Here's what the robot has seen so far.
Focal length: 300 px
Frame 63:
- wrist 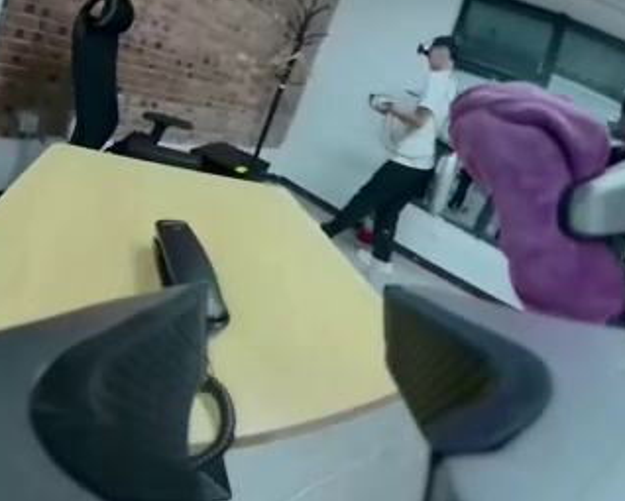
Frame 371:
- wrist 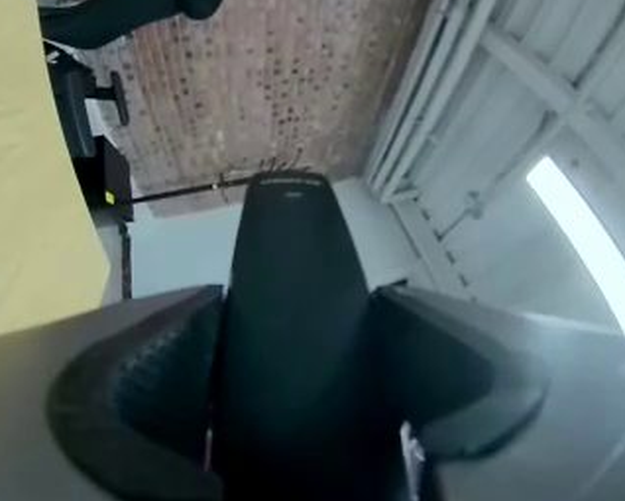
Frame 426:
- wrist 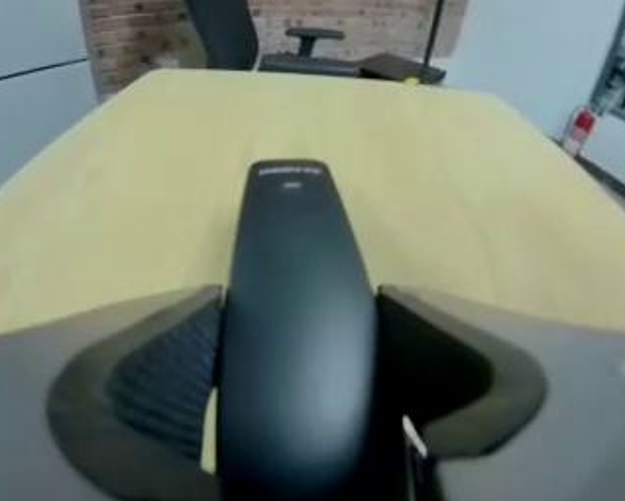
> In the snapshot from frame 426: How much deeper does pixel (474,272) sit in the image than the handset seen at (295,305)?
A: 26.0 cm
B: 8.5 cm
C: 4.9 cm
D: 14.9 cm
B
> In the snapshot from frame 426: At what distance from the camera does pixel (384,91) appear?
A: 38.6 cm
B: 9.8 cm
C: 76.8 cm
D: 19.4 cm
A
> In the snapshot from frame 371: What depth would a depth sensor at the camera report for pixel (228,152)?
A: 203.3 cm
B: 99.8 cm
A
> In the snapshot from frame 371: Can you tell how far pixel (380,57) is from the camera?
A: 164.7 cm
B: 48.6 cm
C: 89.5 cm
A
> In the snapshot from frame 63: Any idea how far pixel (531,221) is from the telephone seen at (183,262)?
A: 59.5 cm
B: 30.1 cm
B
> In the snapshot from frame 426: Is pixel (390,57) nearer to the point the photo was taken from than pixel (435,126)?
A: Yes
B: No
B
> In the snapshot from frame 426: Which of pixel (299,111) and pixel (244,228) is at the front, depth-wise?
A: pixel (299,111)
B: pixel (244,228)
B
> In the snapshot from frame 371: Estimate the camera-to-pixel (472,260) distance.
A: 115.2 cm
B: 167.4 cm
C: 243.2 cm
C
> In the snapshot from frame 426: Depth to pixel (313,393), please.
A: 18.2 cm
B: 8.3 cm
B
